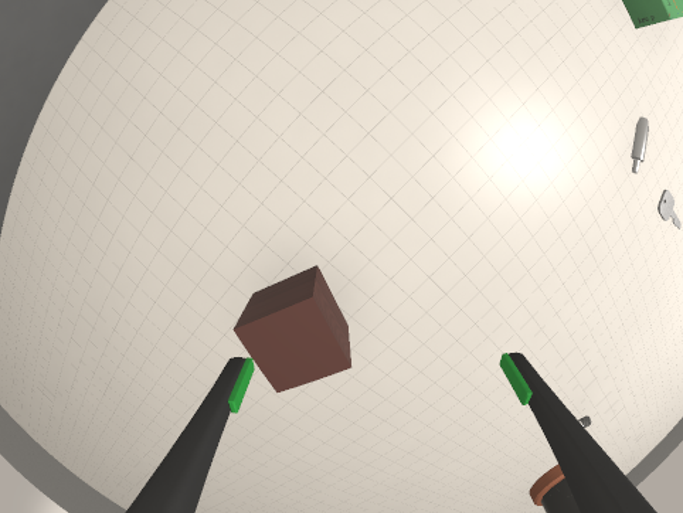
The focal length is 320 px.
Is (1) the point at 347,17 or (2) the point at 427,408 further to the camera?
(2) the point at 427,408

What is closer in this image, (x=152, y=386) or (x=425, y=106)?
(x=425, y=106)

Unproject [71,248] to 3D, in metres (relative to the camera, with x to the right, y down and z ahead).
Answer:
(-0.196, -0.006, 0.173)

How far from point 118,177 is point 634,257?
38.5 cm

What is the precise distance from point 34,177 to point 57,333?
0.437 feet

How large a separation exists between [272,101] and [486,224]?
0.140 meters

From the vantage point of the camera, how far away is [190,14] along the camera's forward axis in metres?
0.133

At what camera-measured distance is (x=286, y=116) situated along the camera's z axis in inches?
6.11

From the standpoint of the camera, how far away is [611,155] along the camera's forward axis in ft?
0.527

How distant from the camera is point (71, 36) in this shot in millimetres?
222

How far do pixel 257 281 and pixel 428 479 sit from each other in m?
0.253

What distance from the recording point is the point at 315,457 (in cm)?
23.2

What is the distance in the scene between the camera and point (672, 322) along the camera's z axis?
21.1 centimetres

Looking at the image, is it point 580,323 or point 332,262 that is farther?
point 580,323

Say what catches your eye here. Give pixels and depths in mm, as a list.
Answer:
- key [668, 209]: 169 mm
- plug [639, 143]: 149 mm
- block [295, 330]: 144 mm

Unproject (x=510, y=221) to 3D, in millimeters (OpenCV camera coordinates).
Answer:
(103, -21, 175)

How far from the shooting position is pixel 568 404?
0.754 feet

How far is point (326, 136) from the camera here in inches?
6.26
